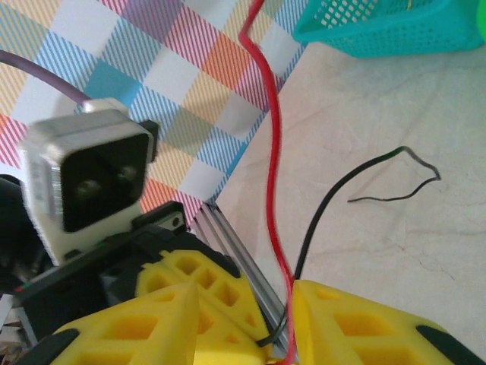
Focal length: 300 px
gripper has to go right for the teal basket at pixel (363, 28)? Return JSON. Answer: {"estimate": true}
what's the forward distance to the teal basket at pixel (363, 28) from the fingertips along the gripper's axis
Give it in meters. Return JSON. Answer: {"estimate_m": 0.293}
